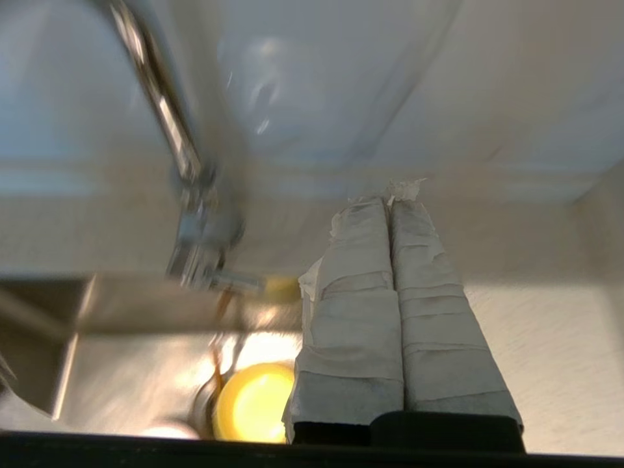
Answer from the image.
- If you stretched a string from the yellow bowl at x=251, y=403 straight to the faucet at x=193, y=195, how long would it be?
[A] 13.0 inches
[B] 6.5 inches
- A
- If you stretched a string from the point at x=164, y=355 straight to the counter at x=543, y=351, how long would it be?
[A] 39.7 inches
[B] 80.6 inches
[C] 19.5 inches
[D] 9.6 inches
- C
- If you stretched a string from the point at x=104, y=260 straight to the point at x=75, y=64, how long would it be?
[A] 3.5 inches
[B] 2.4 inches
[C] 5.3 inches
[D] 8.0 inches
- D
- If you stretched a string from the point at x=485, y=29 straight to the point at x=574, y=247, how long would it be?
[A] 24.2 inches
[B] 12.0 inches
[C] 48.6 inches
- B
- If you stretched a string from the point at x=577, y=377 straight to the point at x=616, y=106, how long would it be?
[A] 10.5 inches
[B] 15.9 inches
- A
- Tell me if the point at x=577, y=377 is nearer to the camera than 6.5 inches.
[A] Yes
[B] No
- B
